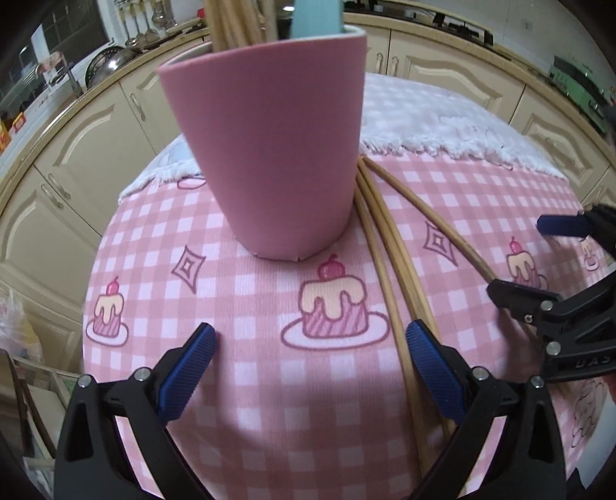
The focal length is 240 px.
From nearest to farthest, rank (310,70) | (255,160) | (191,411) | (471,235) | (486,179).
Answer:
(310,70) → (255,160) → (191,411) → (471,235) → (486,179)

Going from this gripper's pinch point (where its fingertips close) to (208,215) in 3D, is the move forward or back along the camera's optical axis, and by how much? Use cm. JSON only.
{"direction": "forward", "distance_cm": 2.3}

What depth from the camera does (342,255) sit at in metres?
0.135

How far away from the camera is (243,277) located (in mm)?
131

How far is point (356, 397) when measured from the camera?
99mm

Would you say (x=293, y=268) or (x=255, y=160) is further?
(x=293, y=268)

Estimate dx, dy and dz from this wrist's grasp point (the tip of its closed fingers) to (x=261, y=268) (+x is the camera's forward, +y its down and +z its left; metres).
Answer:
(0.003, -0.029, 0.028)

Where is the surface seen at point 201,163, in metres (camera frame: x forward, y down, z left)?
(0.083, -0.038, 0.044)

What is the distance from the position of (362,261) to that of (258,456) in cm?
12.2

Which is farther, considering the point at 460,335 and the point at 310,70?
the point at 460,335

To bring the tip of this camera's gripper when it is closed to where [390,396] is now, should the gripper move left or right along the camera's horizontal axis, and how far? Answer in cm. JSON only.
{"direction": "right", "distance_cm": 4.0}

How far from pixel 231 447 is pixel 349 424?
0.062m

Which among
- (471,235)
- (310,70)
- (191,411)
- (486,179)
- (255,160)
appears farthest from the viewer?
(486,179)

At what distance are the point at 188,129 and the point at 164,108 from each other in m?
1.050

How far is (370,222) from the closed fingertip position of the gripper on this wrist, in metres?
0.069

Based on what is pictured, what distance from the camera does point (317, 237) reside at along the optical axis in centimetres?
12.4

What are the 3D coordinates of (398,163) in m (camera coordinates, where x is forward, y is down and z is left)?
(0.170, -0.075, -0.071)

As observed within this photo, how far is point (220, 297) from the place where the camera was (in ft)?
0.415

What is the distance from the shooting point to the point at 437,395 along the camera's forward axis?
7.3 cm

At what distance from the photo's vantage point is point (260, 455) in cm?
8.5

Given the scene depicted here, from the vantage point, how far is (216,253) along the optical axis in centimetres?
14.0

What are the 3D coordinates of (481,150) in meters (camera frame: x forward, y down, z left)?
(0.176, -0.108, -0.172)

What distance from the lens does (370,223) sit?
14.3 centimetres

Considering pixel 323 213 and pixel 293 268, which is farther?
pixel 293 268

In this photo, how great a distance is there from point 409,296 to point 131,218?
21.8cm

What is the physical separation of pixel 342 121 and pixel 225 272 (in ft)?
0.338

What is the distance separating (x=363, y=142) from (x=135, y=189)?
0.213 metres
